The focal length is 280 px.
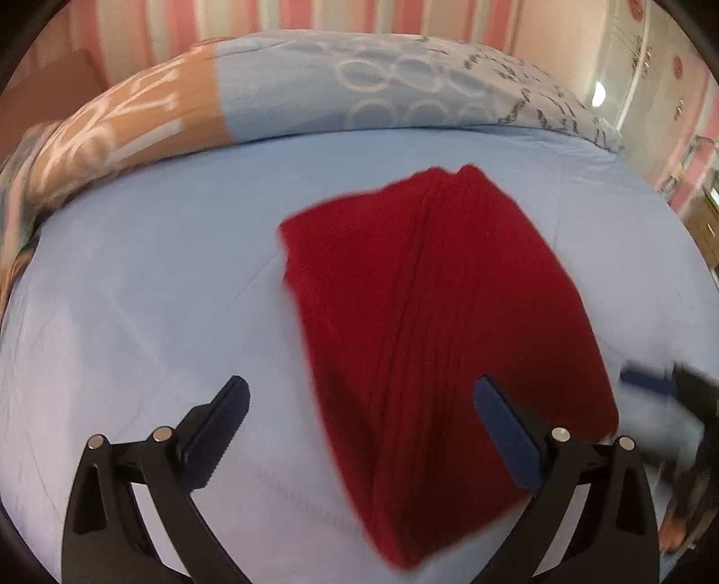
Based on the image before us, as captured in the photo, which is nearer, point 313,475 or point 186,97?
point 313,475

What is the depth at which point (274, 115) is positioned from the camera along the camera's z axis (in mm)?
363

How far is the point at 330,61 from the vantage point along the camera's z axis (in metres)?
0.35

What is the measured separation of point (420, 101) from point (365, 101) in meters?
0.10

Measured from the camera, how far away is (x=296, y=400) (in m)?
0.19

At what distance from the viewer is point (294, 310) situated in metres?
0.24

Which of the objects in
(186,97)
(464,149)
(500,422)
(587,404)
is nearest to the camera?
(500,422)

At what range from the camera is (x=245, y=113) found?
0.35 meters

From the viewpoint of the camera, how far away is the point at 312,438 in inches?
7.00

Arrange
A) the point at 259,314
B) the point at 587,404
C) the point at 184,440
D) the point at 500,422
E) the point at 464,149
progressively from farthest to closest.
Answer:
the point at 464,149
the point at 259,314
the point at 587,404
the point at 500,422
the point at 184,440

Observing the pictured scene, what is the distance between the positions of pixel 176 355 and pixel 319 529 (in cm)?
18.5

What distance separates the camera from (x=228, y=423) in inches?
3.42

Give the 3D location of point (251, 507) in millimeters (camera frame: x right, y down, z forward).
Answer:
(-76, 150, 142)

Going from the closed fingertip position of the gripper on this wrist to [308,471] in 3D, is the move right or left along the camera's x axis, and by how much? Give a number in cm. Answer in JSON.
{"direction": "left", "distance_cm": 3.6}

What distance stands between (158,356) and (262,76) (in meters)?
0.44

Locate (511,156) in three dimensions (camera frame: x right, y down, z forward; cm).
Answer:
(29.8, -27.4, 43.7)

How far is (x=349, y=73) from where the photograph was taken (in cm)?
35.9

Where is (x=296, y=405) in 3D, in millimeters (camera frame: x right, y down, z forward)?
(-47, 82, 191)

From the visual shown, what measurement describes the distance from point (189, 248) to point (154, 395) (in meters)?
0.17

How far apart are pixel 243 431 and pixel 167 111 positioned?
1.599 ft

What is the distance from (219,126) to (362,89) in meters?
0.24

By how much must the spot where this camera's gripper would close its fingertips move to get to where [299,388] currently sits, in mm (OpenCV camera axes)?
(-46, 36, 68)

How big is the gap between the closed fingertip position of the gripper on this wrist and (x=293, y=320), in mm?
117

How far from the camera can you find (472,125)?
44.5 cm

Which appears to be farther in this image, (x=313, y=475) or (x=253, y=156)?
(x=253, y=156)

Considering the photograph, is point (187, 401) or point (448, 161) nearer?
point (187, 401)

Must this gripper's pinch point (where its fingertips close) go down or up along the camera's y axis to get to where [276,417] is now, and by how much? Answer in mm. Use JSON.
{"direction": "down", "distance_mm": 55}
